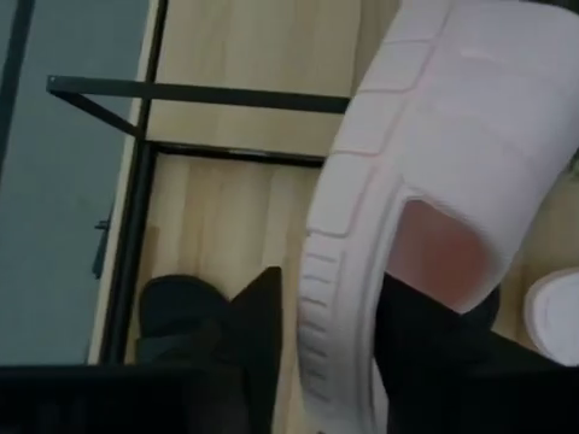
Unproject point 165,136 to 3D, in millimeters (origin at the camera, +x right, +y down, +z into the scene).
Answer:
(-121, -78, 381)

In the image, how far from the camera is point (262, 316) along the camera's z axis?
0.075m

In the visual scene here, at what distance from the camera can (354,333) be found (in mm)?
84

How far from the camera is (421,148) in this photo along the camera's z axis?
0.284 feet

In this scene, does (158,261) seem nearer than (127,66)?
Yes

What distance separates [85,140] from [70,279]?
0.486m

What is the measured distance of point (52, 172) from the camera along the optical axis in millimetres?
1374

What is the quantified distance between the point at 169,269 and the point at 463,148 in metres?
0.371

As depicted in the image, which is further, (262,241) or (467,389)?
(262,241)

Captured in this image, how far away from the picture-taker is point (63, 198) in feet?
4.458

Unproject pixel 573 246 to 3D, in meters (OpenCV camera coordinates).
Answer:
(0.271, 0.028, 0.368)

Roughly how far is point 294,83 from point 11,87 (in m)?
1.517

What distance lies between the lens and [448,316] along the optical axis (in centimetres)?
7.4

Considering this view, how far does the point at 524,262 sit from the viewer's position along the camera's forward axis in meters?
0.372

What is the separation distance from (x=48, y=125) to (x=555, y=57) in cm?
162.6

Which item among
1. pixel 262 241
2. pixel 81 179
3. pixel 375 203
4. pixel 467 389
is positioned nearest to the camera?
pixel 467 389

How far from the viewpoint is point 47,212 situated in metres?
1.358

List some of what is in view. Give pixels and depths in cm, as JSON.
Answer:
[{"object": "shelf", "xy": [204, 97], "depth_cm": 24.1}]
